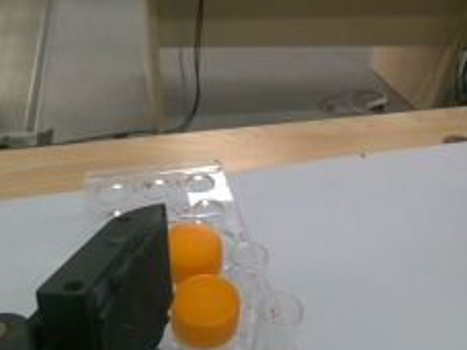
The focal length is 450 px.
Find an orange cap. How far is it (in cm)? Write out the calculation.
Location: (205, 308)
Opposite edges: (204, 275), (204, 348)
Apparent size = 348 − 275 = 73 px
True size ≈ 2.2 cm
Depth = focal length × true size ÷ apparent size = 450 × 2.2 ÷ 73 = 13.6 cm
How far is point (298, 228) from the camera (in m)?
0.34
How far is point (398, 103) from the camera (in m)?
2.05
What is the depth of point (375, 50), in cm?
224.6
